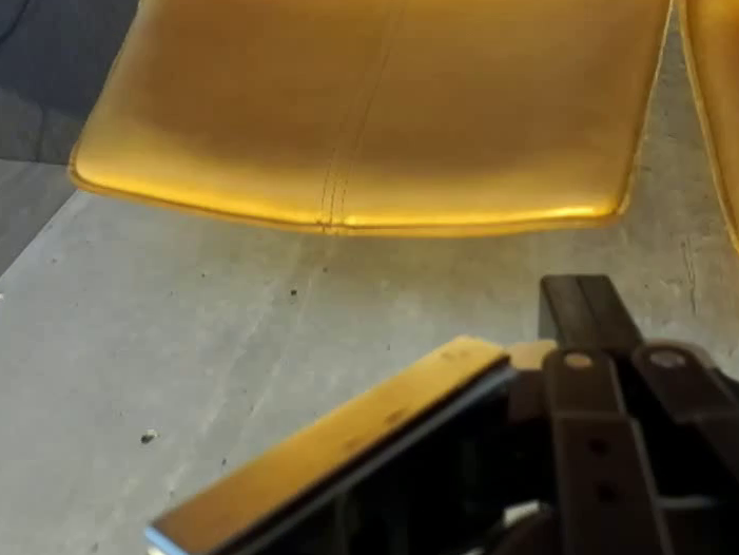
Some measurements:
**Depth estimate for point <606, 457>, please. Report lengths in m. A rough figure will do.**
0.10

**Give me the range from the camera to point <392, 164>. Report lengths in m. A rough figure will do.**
0.49

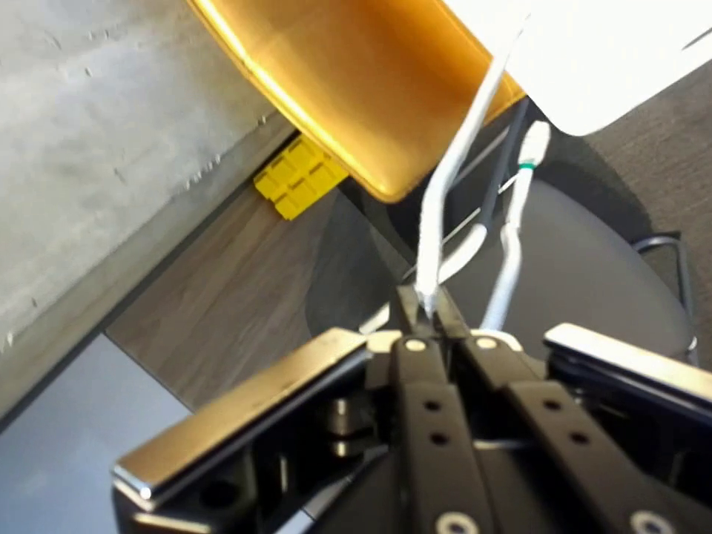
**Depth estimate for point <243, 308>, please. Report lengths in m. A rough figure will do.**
1.33

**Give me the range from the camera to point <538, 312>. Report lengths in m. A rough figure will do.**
1.21

